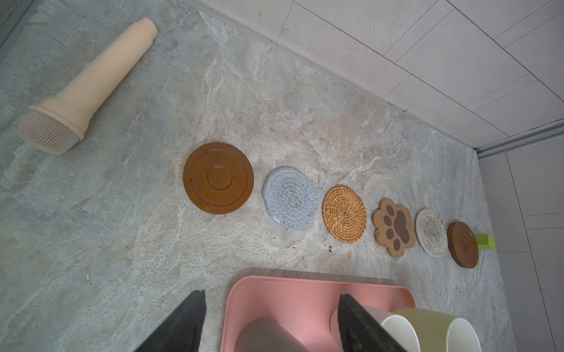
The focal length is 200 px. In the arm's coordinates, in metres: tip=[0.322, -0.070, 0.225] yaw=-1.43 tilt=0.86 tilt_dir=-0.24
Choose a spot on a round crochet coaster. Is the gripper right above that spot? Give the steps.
Round crochet coaster: at (288, 191)
Going straight down, the gripper lands at: (216, 267)
Error right in the image ≈ 0.114 m
Error up in the image ≈ 0.115 m
Image right, in the arm's axes = (cos(yaw), sin(yaw)) = (cos(-1.43), sin(-1.43)) = (0.140, -0.990)
Image up, in the arm's axes = (-sin(yaw), cos(yaw)) = (0.990, 0.140)
Move = error right × image right + error up × image up = 0.114 × (0.140, -0.990) + 0.115 × (0.990, 0.140) = (0.130, -0.097) m
New position = tip + move = (0.322, -0.070) + (0.130, -0.097) = (0.452, -0.167) m
Length of the move = √(0.130² + (-0.097)²) = 0.162 m
Lined up (within 0.02 m)? 0.162 ≥ 0.02, so no
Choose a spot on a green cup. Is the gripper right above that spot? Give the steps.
Green cup: at (445, 333)
Going straight down, the gripper lands at: (216, 267)
Error right in the image ≈ 0.296 m
Error up in the image ≈ -0.080 m
Image right, in the arm's axes = (cos(yaw), sin(yaw)) = (cos(-1.43), sin(-1.43)) = (0.140, -0.990)
Image up, in the arm's axes = (-sin(yaw), cos(yaw)) = (0.990, 0.140)
Move = error right × image right + error up × image up = 0.296 × (0.140, -0.990) + (-0.080) × (0.990, 0.140) = (-0.038, -0.304) m
New position = tip + move = (0.322, -0.070) + (-0.038, -0.304) = (0.284, -0.374) m
Length of the move = √((-0.038)² + (-0.304)²) = 0.306 m
Lined up (within 0.02 m)? 0.306 ≥ 0.02, so no
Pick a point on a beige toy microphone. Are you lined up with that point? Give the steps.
Beige toy microphone: at (53, 126)
Going straight down, the gripper lands at: (216, 267)
Error right in the image ≈ -0.193 m
Error up in the image ≈ 0.147 m
Image right, in the arm's axes = (cos(yaw), sin(yaw)) = (cos(-1.43), sin(-1.43)) = (0.140, -0.990)
Image up, in the arm's axes = (-sin(yaw), cos(yaw)) = (0.990, 0.140)
Move = error right × image right + error up × image up = -0.193 × (0.140, -0.990) + 0.147 × (0.990, 0.140) = (0.119, 0.212) m
New position = tip + move = (0.322, -0.070) + (0.119, 0.212) = (0.441, 0.142) m
Length of the move = √(0.119² + 0.212²) = 0.243 m
Lined up (within 0.02 m)? 0.243 ≥ 0.02, so no
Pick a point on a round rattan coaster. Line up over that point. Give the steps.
Round rattan coaster: at (343, 206)
Going straight down, the gripper lands at: (216, 267)
Error right in the image ≈ 0.235 m
Error up in the image ≈ 0.100 m
Image right, in the arm's axes = (cos(yaw), sin(yaw)) = (cos(-1.43), sin(-1.43)) = (0.140, -0.990)
Image up, in the arm's axes = (-sin(yaw), cos(yaw)) = (0.990, 0.140)
Move = error right × image right + error up × image up = 0.235 × (0.140, -0.990) + 0.100 × (0.990, 0.140) = (0.132, -0.219) m
New position = tip + move = (0.322, -0.070) + (0.132, -0.219) = (0.454, -0.289) m
Length of the move = √(0.132² + (-0.219)²) = 0.256 m
Lined up to begin with (within 0.02 m)? 0.256 ≥ 0.02, so no
